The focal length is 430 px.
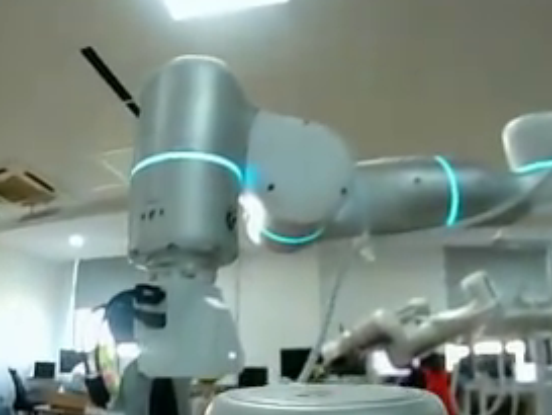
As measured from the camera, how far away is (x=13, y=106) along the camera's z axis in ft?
8.52

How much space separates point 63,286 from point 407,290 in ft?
15.78

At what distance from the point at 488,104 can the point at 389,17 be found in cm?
104.7

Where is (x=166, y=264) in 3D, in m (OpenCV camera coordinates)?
(-0.087, 0.042, 0.330)

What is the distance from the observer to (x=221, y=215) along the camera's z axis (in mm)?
344

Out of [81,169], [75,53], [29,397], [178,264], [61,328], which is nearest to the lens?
[178,264]

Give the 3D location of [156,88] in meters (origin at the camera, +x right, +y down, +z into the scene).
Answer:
(-0.108, -0.112, 0.371)

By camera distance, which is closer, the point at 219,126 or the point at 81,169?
the point at 219,126

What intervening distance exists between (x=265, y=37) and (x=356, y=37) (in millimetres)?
486

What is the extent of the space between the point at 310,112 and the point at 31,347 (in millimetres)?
4805

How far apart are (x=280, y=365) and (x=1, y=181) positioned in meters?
3.62

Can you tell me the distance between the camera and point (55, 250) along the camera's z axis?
5231 mm

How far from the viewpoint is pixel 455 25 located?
2014 mm

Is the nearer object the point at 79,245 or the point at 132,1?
the point at 132,1

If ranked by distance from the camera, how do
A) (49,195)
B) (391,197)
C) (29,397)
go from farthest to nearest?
(29,397)
(49,195)
(391,197)

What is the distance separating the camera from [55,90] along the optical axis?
2524mm

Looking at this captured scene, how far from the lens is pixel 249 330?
4971 mm

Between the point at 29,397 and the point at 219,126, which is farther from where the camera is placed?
the point at 29,397

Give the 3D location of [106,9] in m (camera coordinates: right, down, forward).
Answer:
(-0.895, -1.078, 1.958)

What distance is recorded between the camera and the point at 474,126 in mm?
2873

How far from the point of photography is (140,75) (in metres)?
2.51

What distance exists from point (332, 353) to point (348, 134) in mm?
2032

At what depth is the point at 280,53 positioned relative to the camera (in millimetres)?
2373
